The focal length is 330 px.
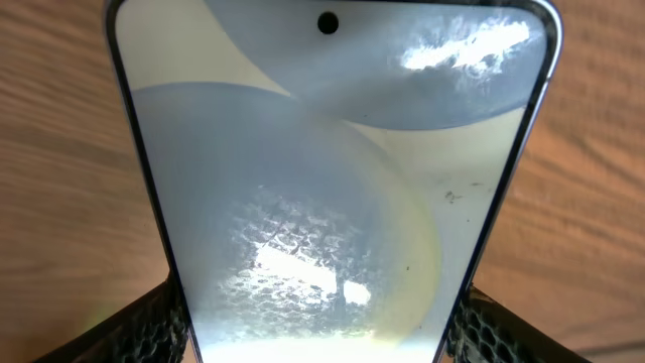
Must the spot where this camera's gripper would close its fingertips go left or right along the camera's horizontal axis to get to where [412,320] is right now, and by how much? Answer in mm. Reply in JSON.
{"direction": "right", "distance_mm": 25}

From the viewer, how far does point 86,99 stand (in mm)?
111

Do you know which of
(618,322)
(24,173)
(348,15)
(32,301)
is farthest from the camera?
(618,322)

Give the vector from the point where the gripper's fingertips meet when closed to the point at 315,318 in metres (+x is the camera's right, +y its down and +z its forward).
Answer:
(-0.001, 0.003, -0.007)

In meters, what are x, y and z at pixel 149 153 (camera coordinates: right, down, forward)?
(-0.035, -0.006, 0.065)

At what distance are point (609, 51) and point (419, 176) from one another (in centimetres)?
9.1

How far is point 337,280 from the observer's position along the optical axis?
81 millimetres

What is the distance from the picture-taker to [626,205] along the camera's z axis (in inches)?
6.01

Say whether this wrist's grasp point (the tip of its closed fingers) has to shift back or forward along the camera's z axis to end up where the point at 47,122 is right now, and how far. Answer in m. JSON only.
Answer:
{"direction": "forward", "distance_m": 0.021}

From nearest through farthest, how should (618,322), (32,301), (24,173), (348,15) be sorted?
(348,15) < (24,173) < (32,301) < (618,322)

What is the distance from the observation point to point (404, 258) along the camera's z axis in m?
0.077

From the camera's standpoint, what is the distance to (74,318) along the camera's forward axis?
21.8 centimetres

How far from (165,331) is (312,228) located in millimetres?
46

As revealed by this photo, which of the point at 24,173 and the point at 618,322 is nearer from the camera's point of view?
the point at 24,173

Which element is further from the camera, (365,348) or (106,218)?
(106,218)

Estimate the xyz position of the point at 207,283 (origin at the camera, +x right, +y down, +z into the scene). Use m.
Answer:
(-0.029, 0.026, 0.083)

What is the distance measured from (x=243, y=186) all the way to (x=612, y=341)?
0.341 m

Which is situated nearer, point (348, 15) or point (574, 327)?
point (348, 15)

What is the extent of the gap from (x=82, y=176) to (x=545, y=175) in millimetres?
195

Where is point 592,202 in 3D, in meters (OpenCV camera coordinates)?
(0.125, 0.009, 0.151)

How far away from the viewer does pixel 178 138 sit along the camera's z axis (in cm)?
6.3

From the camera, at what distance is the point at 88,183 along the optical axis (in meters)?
0.136

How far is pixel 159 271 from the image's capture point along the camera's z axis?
183 mm

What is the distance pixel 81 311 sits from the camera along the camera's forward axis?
0.212m

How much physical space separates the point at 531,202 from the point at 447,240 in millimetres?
102

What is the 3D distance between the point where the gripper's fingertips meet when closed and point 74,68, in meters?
0.106

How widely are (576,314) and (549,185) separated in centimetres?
14.9
